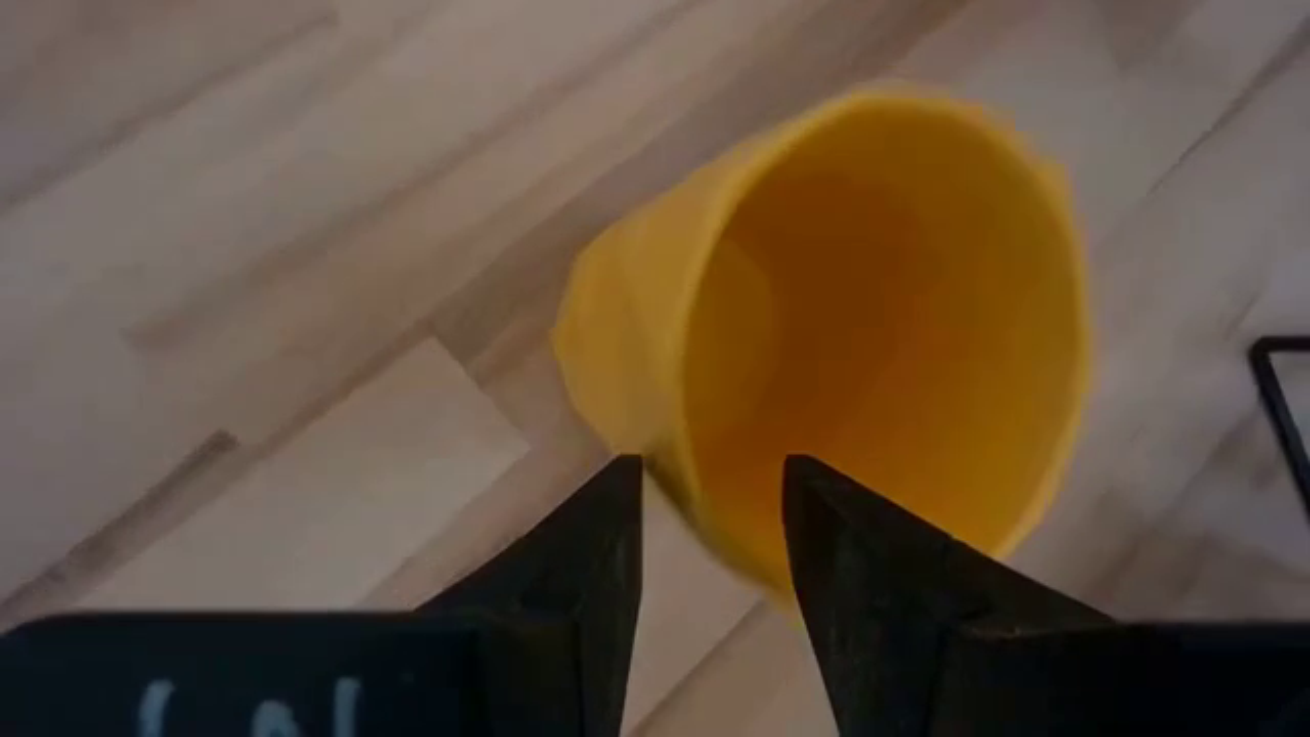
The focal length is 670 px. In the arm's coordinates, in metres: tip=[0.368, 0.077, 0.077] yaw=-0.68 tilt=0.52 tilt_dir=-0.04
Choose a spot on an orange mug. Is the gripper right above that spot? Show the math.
Orange mug: pixel (860, 328)
Spot straight below the gripper: (570, 428)
Offset right in the picture ≈ 0.061 m
Offset up in the picture ≈ 0.028 m
Picture right, in the arm's axes = (cos(yaw), sin(yaw)) = (cos(-0.68), sin(-0.68)) = (0.778, -0.629)
Picture up, in the arm's axes = (-sin(yaw), cos(yaw)) = (0.629, 0.778)
Move = offset right × picture right + offset up × picture up = 0.061 × (0.778, -0.629) + 0.028 × (0.629, 0.778) = (0.065, -0.017) m
New position = tip + move = (0.368, 0.077) + (0.065, -0.017) = (0.433, 0.060) m
Length of the move = √(0.065² + (-0.017)²) = 0.067 m
Lined up (within 0.02 m)? 0.067 ≥ 0.02, so no
